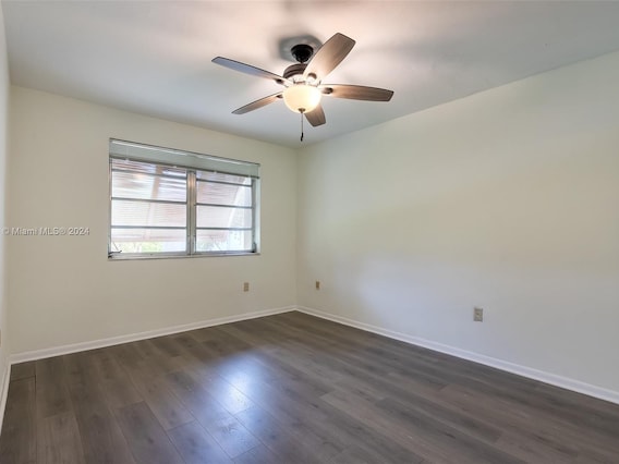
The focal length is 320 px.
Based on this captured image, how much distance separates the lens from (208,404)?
2099 millimetres

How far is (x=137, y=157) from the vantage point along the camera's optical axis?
3.40 metres

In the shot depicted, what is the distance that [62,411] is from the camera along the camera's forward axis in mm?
1975

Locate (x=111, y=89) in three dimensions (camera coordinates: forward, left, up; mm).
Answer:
(2754, 1746, 1253)

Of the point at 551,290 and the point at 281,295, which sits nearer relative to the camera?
the point at 551,290

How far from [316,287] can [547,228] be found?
272 cm

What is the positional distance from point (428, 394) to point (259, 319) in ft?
7.90

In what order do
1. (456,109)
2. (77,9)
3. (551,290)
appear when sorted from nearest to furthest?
(77,9)
(551,290)
(456,109)

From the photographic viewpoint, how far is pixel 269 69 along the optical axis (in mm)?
2436

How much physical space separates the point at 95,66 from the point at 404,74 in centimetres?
239

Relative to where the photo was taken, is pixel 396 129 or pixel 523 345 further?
pixel 396 129

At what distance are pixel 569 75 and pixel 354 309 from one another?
2958 millimetres

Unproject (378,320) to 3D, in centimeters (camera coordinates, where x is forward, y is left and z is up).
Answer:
(370, -79, -102)

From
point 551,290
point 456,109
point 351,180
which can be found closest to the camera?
point 551,290

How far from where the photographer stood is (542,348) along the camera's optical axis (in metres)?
2.58

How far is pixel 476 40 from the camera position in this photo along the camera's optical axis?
213cm

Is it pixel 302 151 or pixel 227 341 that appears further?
pixel 302 151

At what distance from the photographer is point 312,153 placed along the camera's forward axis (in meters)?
4.56

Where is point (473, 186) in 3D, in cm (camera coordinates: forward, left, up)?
(299, -150, 42)

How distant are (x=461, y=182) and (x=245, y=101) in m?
2.18

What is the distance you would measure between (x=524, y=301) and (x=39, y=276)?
4194 mm

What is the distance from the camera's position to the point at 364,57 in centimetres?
227

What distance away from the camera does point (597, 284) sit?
2364 mm
